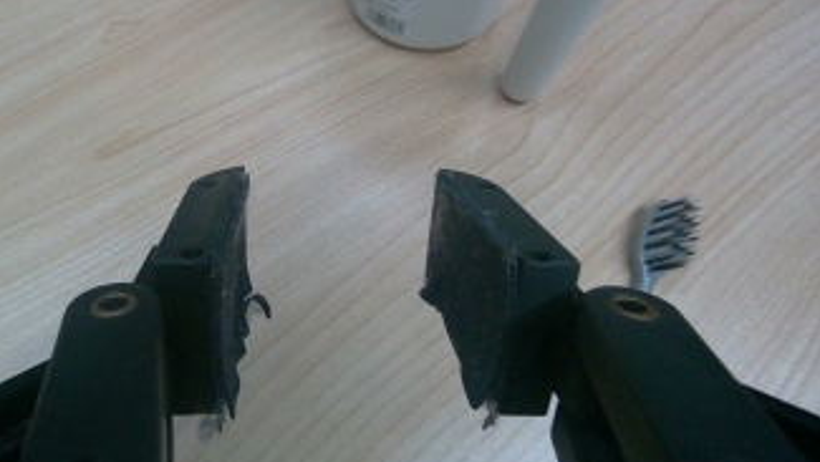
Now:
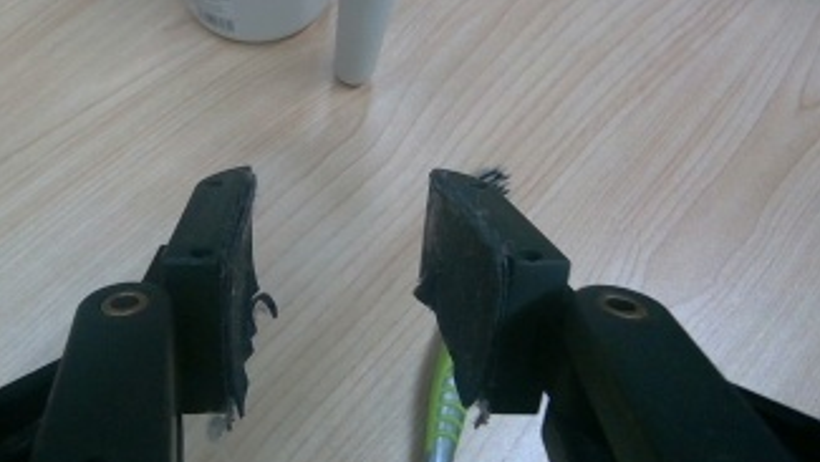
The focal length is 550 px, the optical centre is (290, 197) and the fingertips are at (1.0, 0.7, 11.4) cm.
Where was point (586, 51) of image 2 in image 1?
[766, 97]
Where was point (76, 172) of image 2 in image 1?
[232, 152]
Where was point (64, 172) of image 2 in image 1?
[220, 150]
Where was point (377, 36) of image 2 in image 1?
[556, 55]
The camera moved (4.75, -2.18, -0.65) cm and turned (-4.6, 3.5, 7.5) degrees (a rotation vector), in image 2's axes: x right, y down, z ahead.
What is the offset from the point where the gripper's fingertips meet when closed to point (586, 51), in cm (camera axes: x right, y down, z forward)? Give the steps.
Match in image 1: (766, 97)
Lens distortion: small
Corrected for the turn = (766, 97) rotated by (4.6, -3.5, -7.5) degrees = (701, -1)
Disparity in x = 701 - 586 = 115 px
Pixels from centre = 701 - 290 = 411 px
Depth = (focal length * move right - pixels from centre * move ahead) / disparity = (550 * 4.75 - 411 * (-0.65)) / 115 = (2612.5 - (-267.15)) / 115 = 2879.65 / 115 = 25.0 cm
Right of the camera ≈ 13.6 cm
Down from the camera ≈ -6.7 cm
From the fingertips = (right, down, depth) - fingertips = (13.6, -6.7, 25.0) - (1.0, 0.7, 11.4) = (12.6, -7.4, 13.6) cm
Would the fingertips close on that exact spot? no
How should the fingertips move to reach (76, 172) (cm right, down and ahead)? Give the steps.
Match in image 1: (232, 152)
Lens distortion: small
Corrected for the turn = (232, 152) rotated by (4.6, -3.5, -7.5) degrees = (189, 117)
Disparity in x = 189 - 76 = 113 px
Pixels from centre = 189 - 290 = -101 px
Depth = (focal length * move right - pixels from centre * move ahead) / disparity = (550 * 4.75 - (-101) * (-0.65)) / 113 = (2612.5 - 65.65) / 113 = 2546.85 / 113 = 22.5 cm
Right of the camera = (x - centre x) * depth / focal length = (76 - 290) * 22.5 / 550 = -8.8 cm
Down from the camera = (y - centre y) * depth / focal length = (172 - 197) * 22.5 / 550 = -1.0 cm
From the fingertips = (right, down, depth) - fingertips = (-8.8, -1.0, 22.5) - (1.0, 0.7, 11.4) = (-9.8, -1.7, 11.1) cm
Would the fingertips close on that exact spot? no
